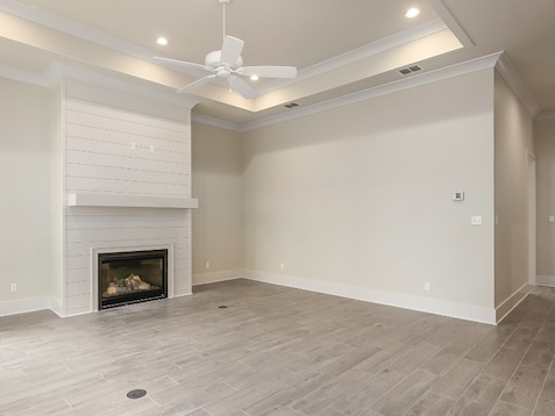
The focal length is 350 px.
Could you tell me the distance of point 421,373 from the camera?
2.95m

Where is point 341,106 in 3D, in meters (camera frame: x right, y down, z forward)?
(1.02, -1.65, 5.84)

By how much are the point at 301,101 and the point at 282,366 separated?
4333 mm

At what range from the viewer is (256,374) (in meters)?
2.81

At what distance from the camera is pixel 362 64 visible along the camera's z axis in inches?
198

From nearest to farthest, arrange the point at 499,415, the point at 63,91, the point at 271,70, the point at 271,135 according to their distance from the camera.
the point at 499,415 → the point at 271,70 → the point at 63,91 → the point at 271,135

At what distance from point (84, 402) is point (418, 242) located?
14.3 ft

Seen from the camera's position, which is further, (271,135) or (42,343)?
(271,135)

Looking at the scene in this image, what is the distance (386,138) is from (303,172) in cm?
160

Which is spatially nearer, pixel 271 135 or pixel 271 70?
pixel 271 70

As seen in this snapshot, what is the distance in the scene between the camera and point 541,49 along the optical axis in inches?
170

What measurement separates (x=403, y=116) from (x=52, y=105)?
16.2 ft

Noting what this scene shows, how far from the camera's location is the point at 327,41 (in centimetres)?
467

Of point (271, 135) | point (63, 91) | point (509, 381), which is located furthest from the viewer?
point (271, 135)

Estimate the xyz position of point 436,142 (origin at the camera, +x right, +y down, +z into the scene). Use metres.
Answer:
(2.10, -0.87, 4.88)

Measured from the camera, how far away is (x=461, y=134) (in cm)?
467

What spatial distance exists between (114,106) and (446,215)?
479 centimetres

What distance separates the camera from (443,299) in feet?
15.5

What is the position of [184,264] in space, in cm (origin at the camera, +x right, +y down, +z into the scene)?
(-156, 94, 566)

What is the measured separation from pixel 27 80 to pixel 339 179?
4.76 m

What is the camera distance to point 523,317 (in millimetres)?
4707

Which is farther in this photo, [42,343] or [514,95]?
[514,95]

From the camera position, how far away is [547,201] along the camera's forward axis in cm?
683
